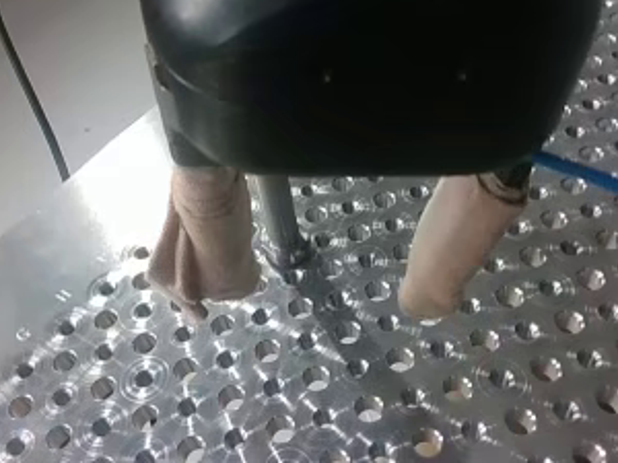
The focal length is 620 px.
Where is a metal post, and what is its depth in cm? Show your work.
Location: (287, 247)
Opposite edges: (264, 224), (296, 216)
Span in the image = √((296 − 264)² + (224 − 216)²) = 33 px
Actual span ≈ 1.2 cm
Distance from the camera = focal length × actual span ÷ span in the image = 620 × 1.2 ÷ 33 = 22.5 cm
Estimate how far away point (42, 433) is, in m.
0.20
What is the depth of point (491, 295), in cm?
21.6
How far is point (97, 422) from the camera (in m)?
0.20
